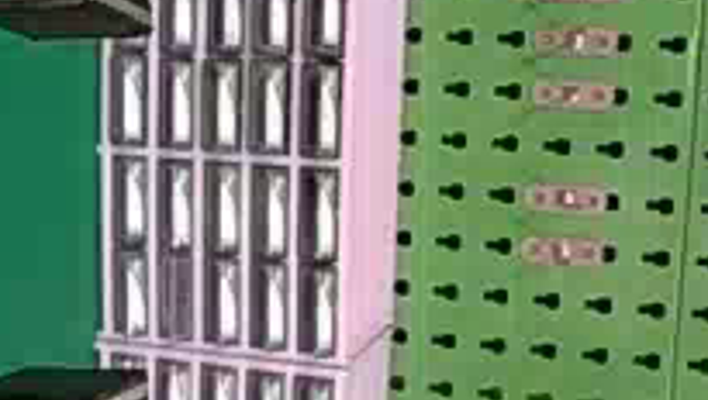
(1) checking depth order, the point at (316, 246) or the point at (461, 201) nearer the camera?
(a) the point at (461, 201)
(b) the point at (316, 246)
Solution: b
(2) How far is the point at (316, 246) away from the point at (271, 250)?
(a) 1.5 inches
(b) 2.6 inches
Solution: a
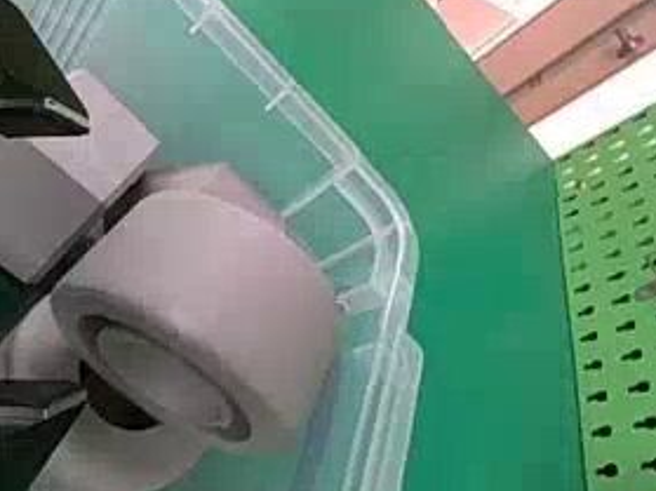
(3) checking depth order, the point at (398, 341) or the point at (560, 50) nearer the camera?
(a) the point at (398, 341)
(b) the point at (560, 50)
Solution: a
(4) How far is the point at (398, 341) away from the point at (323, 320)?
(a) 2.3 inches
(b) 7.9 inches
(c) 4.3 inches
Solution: a
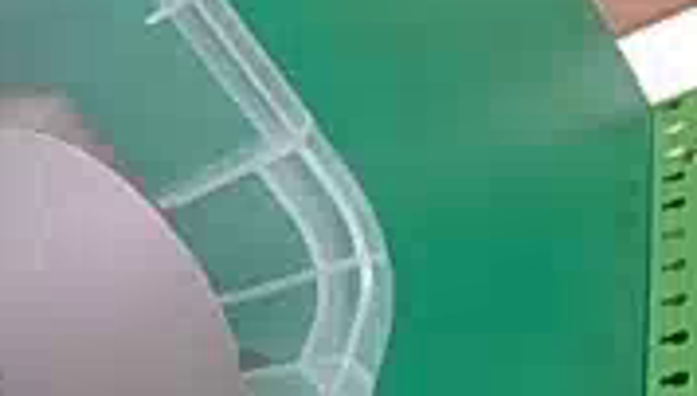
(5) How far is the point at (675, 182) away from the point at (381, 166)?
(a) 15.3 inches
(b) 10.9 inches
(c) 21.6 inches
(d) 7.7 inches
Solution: c
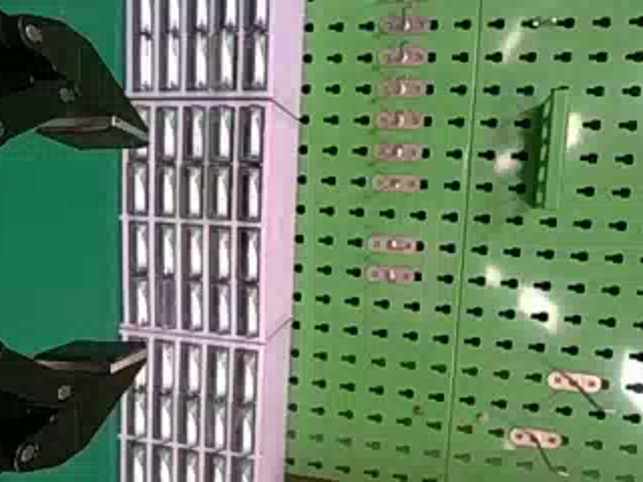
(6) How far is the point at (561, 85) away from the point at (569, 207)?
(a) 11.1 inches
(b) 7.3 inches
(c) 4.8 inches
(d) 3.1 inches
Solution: b
